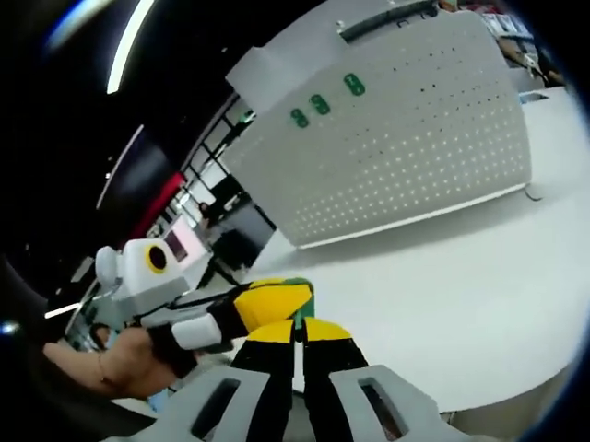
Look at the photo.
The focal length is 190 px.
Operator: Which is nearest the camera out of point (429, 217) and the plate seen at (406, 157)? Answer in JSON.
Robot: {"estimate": "plate seen at (406, 157)"}
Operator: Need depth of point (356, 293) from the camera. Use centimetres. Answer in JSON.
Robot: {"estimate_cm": 35.7}
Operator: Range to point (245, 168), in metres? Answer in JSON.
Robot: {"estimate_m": 0.485}
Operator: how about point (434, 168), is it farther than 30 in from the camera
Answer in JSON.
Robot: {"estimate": false}
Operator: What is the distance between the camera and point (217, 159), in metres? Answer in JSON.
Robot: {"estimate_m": 4.299}
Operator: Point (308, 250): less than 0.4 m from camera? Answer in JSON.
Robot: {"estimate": false}
